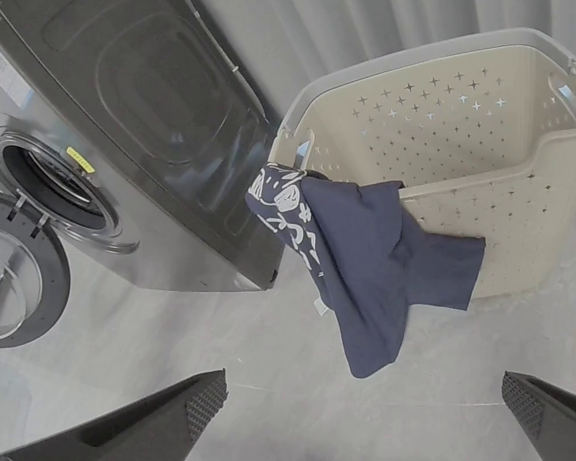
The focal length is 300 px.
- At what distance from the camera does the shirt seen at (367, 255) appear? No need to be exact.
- 30cm
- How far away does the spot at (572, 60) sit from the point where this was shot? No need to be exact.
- 21cm
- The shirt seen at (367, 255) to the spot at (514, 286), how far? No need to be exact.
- 30cm
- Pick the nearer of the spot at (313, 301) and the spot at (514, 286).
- The spot at (514, 286)
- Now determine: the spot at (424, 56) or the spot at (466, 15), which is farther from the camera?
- The spot at (466, 15)
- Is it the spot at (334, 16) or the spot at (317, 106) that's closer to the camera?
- The spot at (317, 106)
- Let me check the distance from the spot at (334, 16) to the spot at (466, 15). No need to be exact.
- 33cm
